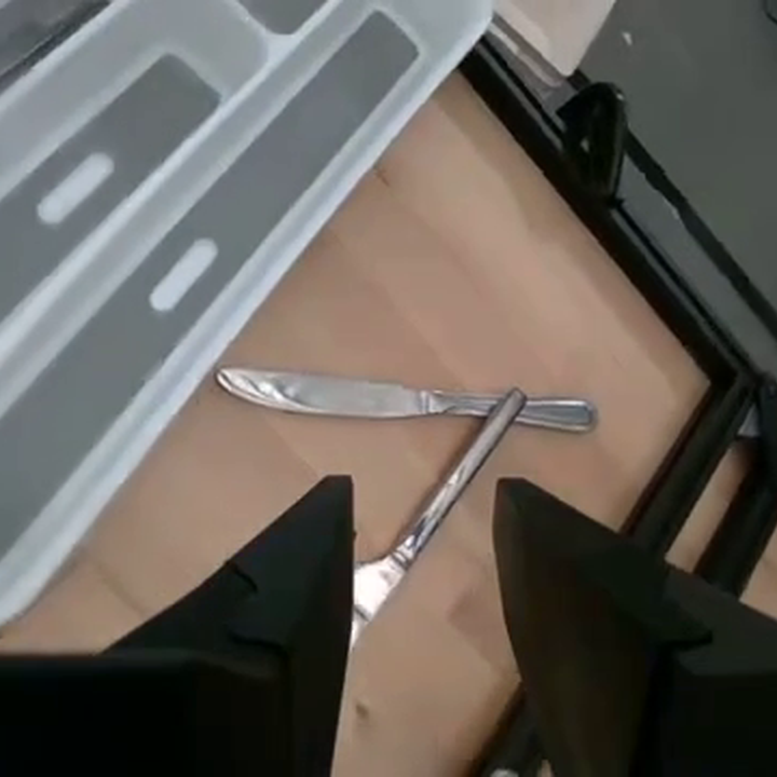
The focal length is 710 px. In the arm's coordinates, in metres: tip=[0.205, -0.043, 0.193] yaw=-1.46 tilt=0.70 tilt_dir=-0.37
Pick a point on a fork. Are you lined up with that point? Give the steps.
Fork: pixel (439, 501)
Going straight down, the gripper lands at: (215, 546)
Offset right in the image ≈ 0.108 m
Offset up in the image ≈ 0.024 m
Image right, in the arm's axes = (cos(yaw), sin(yaw)) = (cos(-1.46), sin(-1.46)) = (0.111, -0.994)
Image up, in the arm's axes = (-sin(yaw), cos(yaw)) = (0.994, 0.111)
Move = offset right × image right + offset up × image up = 0.108 × (0.111, -0.994) + 0.024 × (0.994, 0.111) = (0.036, -0.105) m
Goal = tip + move = (0.205, -0.043) + (0.036, -0.105) = (0.241, -0.148) m
Length of the move = √(0.036² + (-0.105)²) = 0.111 m
Lined up (within 0.02 m)? 0.111 ≥ 0.02, so no
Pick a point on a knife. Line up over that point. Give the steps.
Knife: pixel (402, 398)
Going straight down, the gripper lands at: (215, 546)
Offset right in the image ≈ 0.089 m
Offset up in the image ≈ 0.075 m
Image right, in the arm's axes = (cos(yaw), sin(yaw)) = (cos(-1.46), sin(-1.46)) = (0.111, -0.994)
Image up, in the arm's axes = (-sin(yaw), cos(yaw)) = (0.994, 0.111)
Move = offset right × image right + offset up × image up = 0.089 × (0.111, -0.994) + 0.075 × (0.994, 0.111) = (0.084, -0.080) m
Goal = tip + move = (0.205, -0.043) + (0.084, -0.080) = (0.289, -0.123) m
Length of the move = √(0.084² + (-0.080)²) = 0.116 m
Lined up before moving (within 0.02 m)? 0.116 ≥ 0.02, so no
